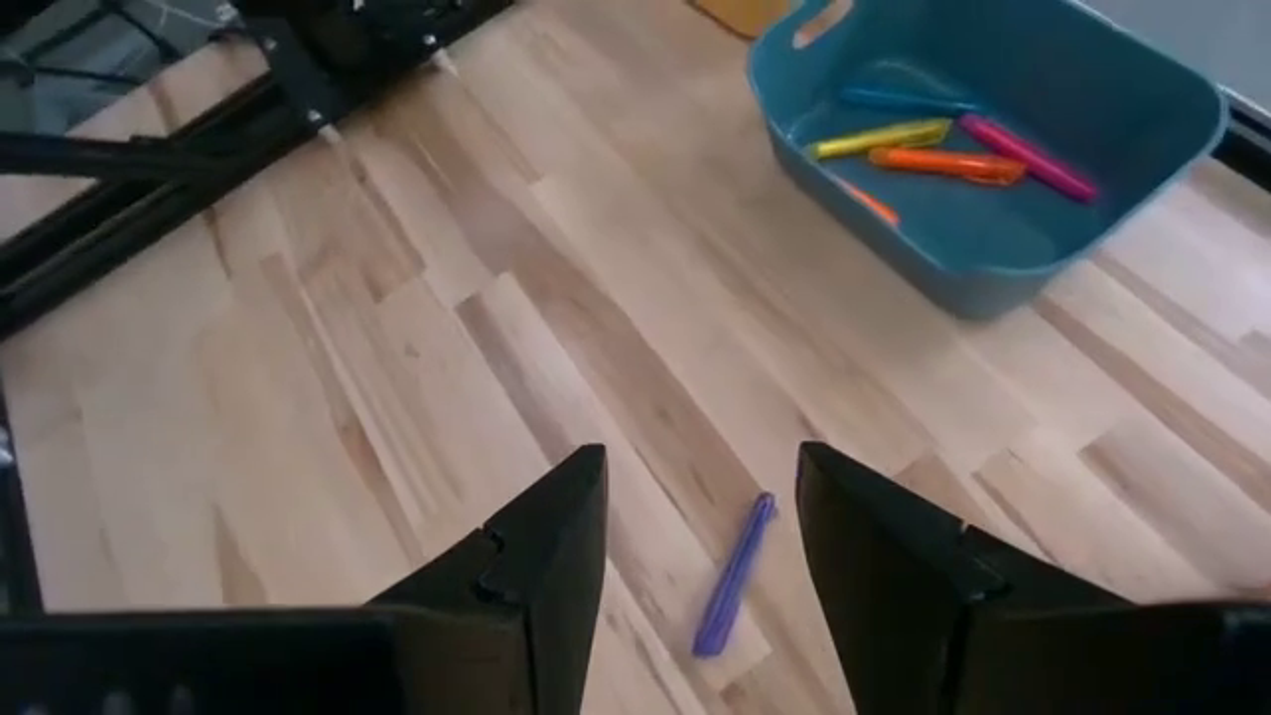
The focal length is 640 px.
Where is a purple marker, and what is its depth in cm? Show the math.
Position in the image: (725, 598)
Edges: (703, 657), (769, 493)
Size in the image = sqrt((769 - 703)^2 + (657 - 493)^2) = 177 px
True size ≈ 8.8 cm
Depth = focal length * true size / size in the image = 640 * 8.8 / 177 = 31.8 cm
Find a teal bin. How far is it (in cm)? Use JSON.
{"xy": [1061, 78], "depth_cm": 35.2}
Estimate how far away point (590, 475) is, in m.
0.092
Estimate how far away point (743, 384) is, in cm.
36.9
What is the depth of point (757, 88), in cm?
35.6
